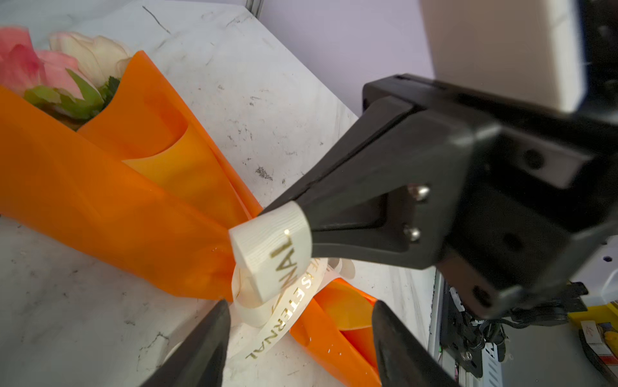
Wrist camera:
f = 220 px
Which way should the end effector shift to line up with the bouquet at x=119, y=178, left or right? Left.
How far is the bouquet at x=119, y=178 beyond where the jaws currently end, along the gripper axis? 3.0 inches.
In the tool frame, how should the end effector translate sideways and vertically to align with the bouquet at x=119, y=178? Left 4.9 inches, up 1.1 inches.
